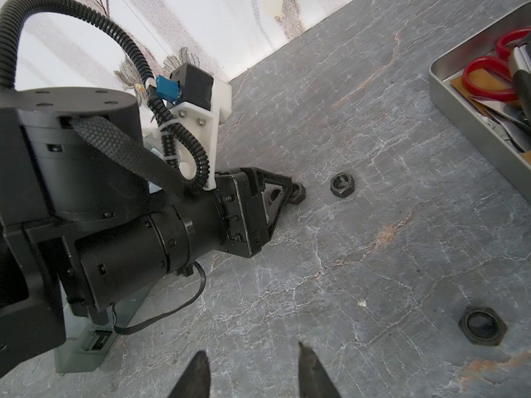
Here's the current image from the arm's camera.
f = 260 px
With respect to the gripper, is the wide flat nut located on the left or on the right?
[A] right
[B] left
A

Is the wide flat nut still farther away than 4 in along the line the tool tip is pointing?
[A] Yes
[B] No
B

